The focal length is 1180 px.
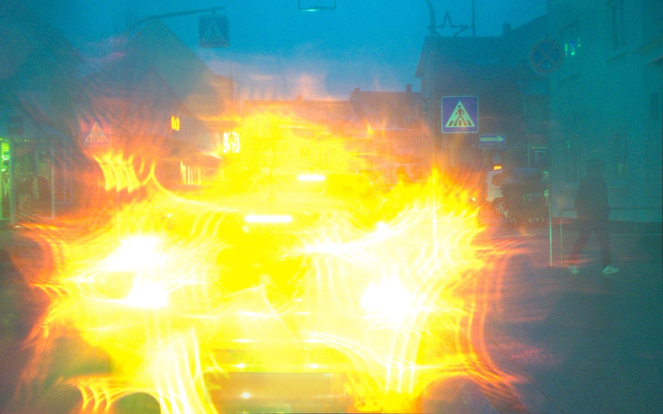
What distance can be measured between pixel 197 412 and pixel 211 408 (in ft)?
0.25

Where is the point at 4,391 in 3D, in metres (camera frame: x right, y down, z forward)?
(-2.37, 1.37, 8.63)

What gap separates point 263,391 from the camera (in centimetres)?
593

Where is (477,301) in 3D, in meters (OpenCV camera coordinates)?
(1.82, 1.20, 14.59)

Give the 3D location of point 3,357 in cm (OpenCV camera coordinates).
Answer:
(-279, 132, 1017)

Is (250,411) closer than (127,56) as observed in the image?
Yes

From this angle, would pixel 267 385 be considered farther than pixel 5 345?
No

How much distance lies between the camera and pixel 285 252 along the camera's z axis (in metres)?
6.10

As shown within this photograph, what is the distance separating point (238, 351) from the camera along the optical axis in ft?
19.7

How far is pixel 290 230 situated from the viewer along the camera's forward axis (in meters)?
6.43

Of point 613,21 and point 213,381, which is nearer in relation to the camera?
point 213,381

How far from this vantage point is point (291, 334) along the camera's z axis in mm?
5997

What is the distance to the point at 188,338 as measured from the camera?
19.9ft

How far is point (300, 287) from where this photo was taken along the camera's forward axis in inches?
236

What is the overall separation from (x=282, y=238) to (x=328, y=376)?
79 centimetres

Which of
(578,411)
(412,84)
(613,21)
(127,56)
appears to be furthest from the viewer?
(127,56)

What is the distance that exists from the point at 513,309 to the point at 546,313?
0.64 metres

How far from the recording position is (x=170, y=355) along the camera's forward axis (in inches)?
238

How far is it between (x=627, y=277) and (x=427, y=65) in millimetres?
8430

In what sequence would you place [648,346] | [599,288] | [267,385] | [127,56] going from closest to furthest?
[267,385]
[648,346]
[599,288]
[127,56]

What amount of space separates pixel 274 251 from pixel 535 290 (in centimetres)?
978

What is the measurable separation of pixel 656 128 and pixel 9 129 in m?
20.9

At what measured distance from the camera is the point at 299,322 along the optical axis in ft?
19.6
